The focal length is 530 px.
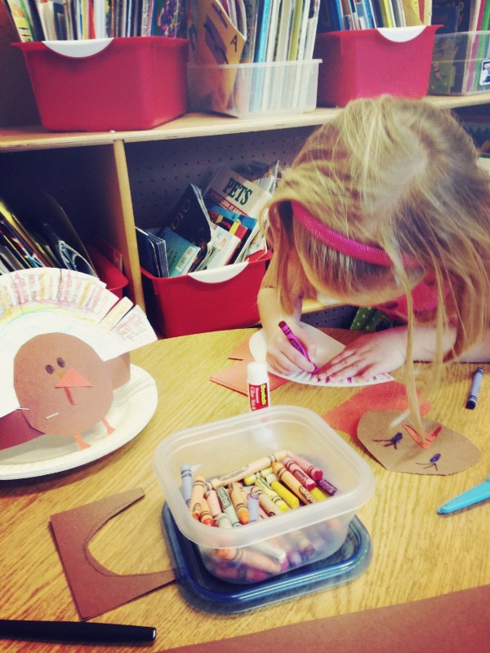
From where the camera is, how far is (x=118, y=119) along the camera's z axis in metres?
1.22

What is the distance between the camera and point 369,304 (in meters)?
0.85

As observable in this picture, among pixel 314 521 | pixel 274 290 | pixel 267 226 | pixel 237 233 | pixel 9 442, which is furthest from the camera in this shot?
pixel 237 233

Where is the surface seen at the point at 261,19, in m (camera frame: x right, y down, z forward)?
(0.04, -0.76, 1.30)

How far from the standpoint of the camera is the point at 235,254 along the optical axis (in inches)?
58.7

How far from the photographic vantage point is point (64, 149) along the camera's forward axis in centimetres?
149

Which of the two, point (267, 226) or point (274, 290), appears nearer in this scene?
point (267, 226)

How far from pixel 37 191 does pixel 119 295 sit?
0.43 meters

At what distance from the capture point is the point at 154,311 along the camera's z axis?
150cm

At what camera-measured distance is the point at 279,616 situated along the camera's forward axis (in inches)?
20.0

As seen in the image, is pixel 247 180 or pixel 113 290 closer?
pixel 113 290

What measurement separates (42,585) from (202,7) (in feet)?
4.35

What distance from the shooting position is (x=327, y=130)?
0.83 metres

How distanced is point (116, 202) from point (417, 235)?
84 cm

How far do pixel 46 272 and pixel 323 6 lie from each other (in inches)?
46.2

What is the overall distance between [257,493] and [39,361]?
0.33 m

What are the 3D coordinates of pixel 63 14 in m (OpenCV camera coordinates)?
(-0.38, -0.66, 1.12)

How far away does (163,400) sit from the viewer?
86cm

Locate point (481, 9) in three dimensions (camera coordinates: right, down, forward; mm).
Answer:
(730, -980, 1634)

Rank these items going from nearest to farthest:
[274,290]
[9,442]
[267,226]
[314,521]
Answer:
[314,521] < [9,442] < [267,226] < [274,290]

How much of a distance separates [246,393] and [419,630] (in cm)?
45

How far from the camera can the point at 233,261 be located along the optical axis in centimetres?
150

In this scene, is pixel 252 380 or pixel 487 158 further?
pixel 487 158
